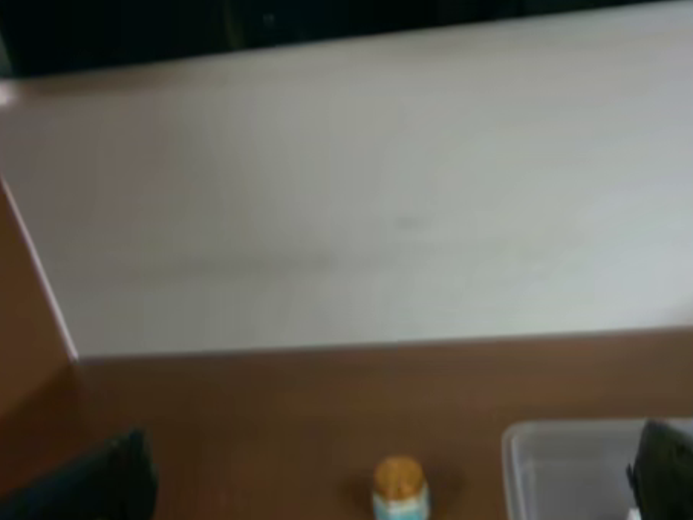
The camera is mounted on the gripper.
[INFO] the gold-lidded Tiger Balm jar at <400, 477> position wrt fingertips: right: 0cm / down: 24cm / forward: 21cm
